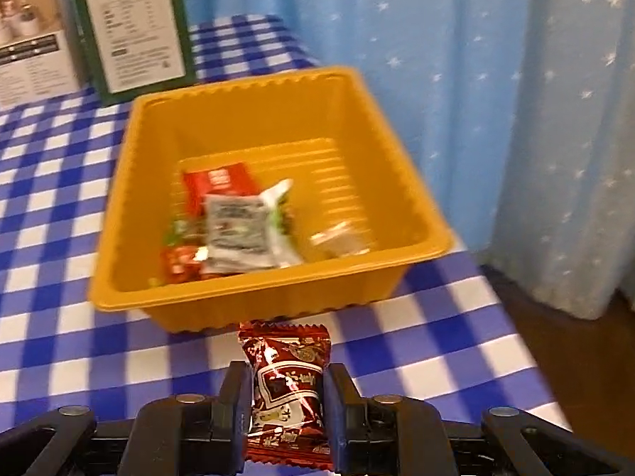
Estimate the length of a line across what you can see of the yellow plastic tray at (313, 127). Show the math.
Real size ~ 21.4 cm
Edge pixels: (104, 221), (418, 175)
Apparent size = sqrt((418 - 104)**2 + (221 - 175)**2) = 317 px
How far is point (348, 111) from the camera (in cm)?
46.9
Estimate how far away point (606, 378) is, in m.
1.092
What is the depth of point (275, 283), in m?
0.292
